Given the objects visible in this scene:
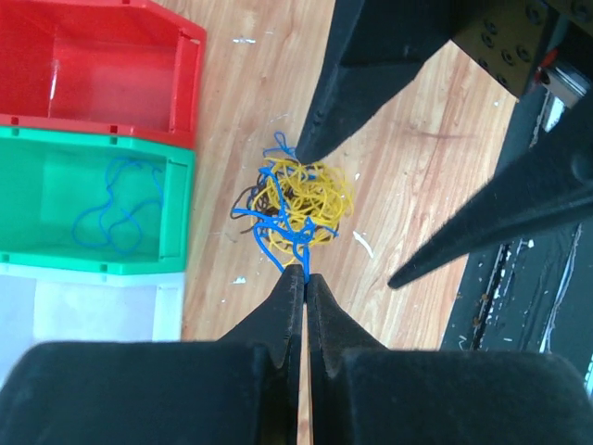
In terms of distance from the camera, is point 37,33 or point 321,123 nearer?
point 321,123

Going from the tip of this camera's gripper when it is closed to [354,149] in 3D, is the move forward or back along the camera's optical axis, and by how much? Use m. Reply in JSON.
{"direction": "forward", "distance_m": 0.272}

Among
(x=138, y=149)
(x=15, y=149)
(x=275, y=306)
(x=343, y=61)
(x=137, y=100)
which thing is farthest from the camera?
(x=137, y=100)

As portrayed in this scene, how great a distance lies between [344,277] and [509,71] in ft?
1.015

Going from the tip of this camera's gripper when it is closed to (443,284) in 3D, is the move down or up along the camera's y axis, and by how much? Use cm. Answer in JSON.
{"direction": "down", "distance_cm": 4.5}

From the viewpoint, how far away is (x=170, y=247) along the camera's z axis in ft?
1.276

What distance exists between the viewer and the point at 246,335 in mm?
84

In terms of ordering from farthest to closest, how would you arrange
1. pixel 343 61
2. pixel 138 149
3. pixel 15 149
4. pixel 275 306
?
pixel 15 149 → pixel 138 149 → pixel 343 61 → pixel 275 306

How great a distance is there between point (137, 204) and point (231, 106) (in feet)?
0.473

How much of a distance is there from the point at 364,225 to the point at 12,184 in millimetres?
349

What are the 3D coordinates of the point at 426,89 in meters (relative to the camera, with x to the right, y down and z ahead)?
(0.137, -0.139, 0.416)

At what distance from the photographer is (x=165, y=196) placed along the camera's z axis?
15.11 inches

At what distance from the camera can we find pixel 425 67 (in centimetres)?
41.6

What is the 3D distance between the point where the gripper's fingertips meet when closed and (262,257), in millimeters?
282

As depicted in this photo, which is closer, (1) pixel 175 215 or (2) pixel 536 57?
(2) pixel 536 57

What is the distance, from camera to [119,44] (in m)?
0.427

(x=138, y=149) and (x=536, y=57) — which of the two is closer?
(x=536, y=57)

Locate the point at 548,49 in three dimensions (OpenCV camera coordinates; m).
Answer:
(0.077, -0.053, 0.120)

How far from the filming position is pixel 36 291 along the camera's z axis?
1.430ft

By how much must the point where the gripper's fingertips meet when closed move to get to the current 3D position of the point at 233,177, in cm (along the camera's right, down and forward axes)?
(-6.9, -6.8, 27.8)

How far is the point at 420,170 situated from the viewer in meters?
0.419

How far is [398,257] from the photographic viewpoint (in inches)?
16.60

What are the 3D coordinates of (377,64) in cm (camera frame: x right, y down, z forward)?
(2.9, -5.6, 14.0)

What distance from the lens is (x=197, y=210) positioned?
1.409 feet

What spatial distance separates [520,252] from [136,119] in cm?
43.1

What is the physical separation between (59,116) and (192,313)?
254 mm

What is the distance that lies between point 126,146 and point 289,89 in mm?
174
